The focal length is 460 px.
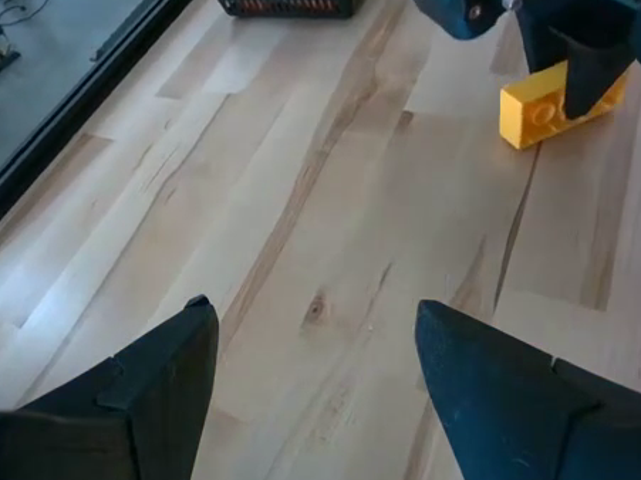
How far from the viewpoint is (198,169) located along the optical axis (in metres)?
0.328

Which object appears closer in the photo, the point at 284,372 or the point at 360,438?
the point at 360,438

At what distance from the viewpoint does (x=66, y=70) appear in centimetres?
216.4

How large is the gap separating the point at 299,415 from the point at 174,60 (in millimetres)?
345

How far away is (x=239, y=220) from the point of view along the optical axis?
0.293 metres

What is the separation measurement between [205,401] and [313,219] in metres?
0.197

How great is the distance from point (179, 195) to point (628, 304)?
10.42 inches

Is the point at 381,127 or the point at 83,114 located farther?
the point at 83,114

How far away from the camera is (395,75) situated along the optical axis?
1.110 ft

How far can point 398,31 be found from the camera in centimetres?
36.6

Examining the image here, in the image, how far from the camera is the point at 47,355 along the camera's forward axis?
265mm

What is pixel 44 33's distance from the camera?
2443mm

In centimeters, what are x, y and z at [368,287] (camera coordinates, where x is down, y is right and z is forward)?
(2.5, 2.5, 25.0)

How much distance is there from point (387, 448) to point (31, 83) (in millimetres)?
2618

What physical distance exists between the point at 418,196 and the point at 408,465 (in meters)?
0.145

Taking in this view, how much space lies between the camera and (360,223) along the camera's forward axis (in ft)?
0.896

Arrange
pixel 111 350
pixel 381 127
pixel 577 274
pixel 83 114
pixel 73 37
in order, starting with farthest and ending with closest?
pixel 73 37 → pixel 83 114 → pixel 381 127 → pixel 111 350 → pixel 577 274

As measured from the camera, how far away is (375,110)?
32.3 centimetres

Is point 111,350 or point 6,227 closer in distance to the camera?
point 111,350

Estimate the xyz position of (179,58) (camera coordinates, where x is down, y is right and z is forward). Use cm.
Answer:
(-16.9, -13.2, 41.7)

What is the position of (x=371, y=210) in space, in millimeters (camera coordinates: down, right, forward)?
(-17, 29, 277)

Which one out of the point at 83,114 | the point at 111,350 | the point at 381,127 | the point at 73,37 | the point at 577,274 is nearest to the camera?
the point at 577,274

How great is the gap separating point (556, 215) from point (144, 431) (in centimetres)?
24.4
